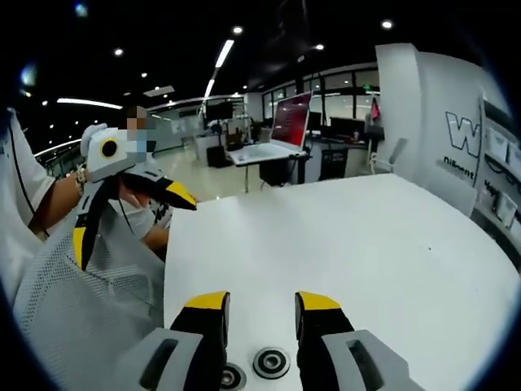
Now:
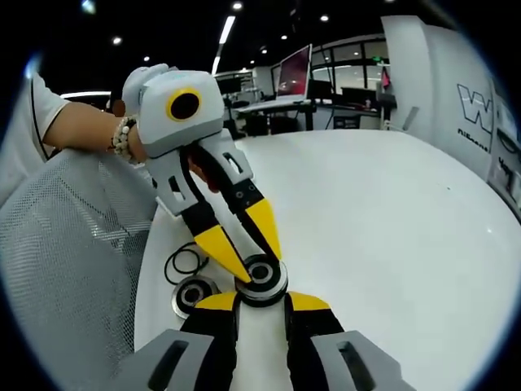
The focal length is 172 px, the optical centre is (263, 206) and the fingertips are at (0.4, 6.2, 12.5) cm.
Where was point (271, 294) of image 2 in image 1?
[281, 374]
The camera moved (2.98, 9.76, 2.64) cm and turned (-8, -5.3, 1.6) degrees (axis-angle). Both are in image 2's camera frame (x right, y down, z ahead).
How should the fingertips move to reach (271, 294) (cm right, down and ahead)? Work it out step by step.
Match in image 1: (281, 374)
Lens distortion: too large to triangulate
Estimated depth ≈ 11.1 cm
Right of the camera ≈ 0.6 cm
Down from the camera ≈ 6.3 cm
Offset = (right, down, depth) − fingertips = (0.6, 6.3, 11.1) − (0.4, 6.2, 12.5) = (0.2, 0.1, -1.4) cm
Would the fingertips close on that exact spot? yes
